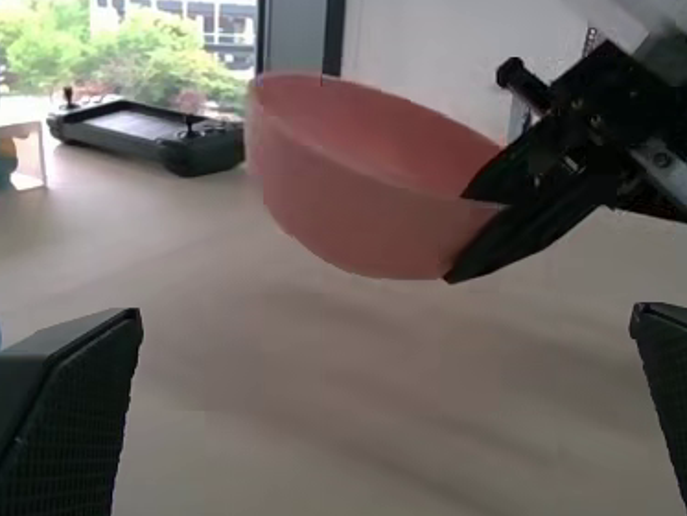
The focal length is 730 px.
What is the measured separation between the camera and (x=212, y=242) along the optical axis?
469mm

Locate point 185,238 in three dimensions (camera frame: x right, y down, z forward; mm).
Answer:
(-104, -13, 476)

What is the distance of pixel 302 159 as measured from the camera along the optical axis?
281 millimetres

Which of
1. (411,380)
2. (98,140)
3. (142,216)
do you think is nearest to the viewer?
(411,380)

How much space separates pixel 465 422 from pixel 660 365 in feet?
0.660

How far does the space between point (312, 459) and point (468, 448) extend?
0.060 m

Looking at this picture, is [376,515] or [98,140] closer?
[376,515]

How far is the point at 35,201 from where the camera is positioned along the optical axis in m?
0.536

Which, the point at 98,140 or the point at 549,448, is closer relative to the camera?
the point at 549,448

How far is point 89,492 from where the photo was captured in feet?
0.262

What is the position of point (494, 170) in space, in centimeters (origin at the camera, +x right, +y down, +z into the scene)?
(6.0, -3.5, 29.1)

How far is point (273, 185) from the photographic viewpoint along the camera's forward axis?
1.011 ft

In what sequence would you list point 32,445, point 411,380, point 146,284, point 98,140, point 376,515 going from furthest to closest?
point 98,140, point 146,284, point 411,380, point 376,515, point 32,445

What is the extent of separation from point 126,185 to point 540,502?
446mm

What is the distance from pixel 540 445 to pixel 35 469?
245mm

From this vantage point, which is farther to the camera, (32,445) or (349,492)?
(349,492)

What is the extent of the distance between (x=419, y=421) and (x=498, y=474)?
0.039 meters

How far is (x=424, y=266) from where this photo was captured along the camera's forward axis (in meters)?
0.310

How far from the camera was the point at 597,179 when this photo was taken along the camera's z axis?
27.0 cm

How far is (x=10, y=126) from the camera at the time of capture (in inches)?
20.80

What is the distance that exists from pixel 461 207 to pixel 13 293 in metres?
0.248

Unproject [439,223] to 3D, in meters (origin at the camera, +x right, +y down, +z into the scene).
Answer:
(0.037, -0.013, 0.285)

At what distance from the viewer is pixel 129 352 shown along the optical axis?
0.321 ft
